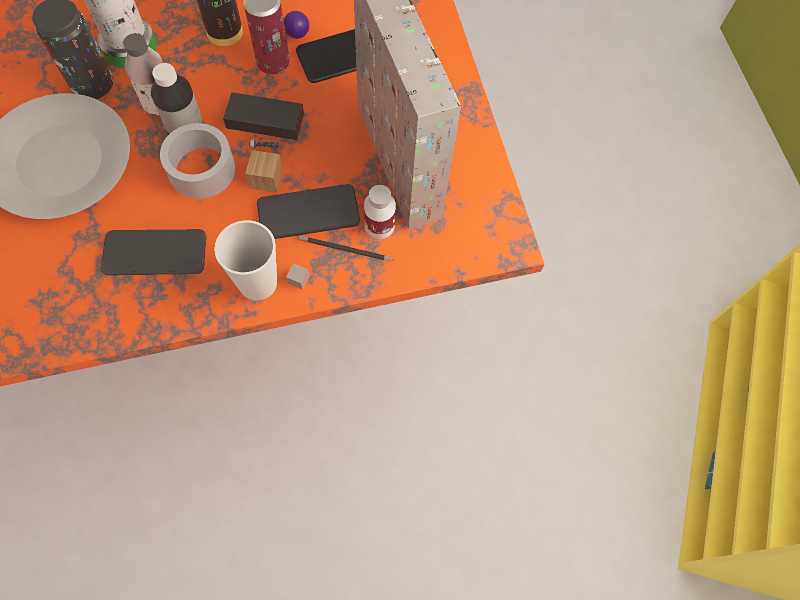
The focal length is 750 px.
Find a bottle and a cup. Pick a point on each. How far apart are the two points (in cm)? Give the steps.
Bottle: at (174, 98), depth: about 105.5 cm
Cup: at (248, 255), depth: about 103.6 cm
Difference in the image plane: about 24.6 cm
Depth difference = 105.5 - 103.6 = 1.9 cm
Straight-line distance = sqrt(difference in the image plane^2 + depth difference^2) = sqrt(24.6^2 + 1.9^2) = 24.7 cm
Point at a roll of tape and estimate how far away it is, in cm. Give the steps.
Pixel: (191, 142)
Edge pixels: (185, 125), (209, 196)
Span in the image = sqrt((209 - 185)^2 + (196 - 125)^2) = 75 px
True span: about 11.0 cm
Depth = focal length * true span / span in the image = 750 * 11.0 / 75 = 110.0 cm
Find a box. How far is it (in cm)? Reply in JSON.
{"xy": [406, 105], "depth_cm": 88.1}
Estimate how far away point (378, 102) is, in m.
1.024
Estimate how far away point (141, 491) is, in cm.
168.7
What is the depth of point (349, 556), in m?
1.647
